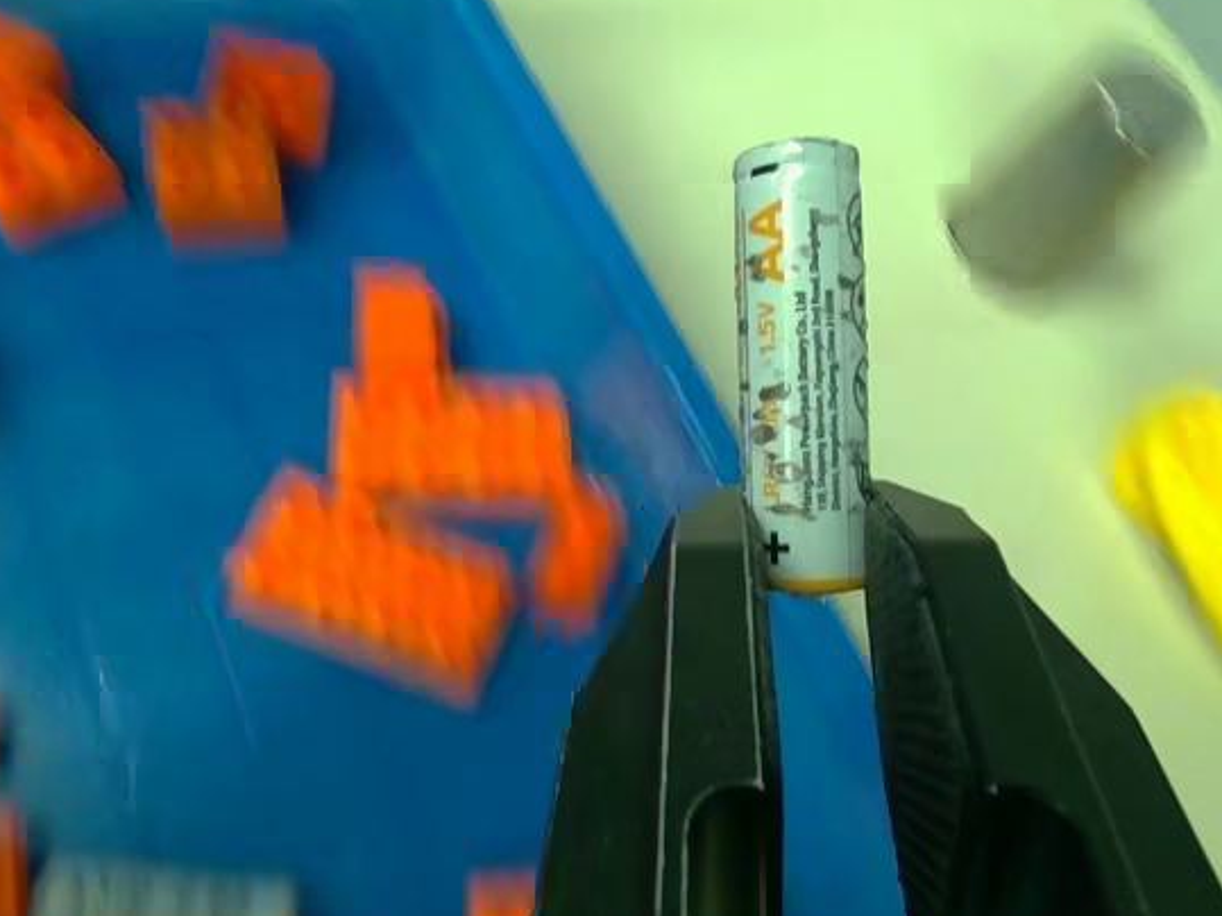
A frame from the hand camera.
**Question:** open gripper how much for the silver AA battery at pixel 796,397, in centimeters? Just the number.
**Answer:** 1.4

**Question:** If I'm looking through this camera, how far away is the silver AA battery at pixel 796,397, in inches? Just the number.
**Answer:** 3.7

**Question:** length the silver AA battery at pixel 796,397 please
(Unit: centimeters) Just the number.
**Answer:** 4.8

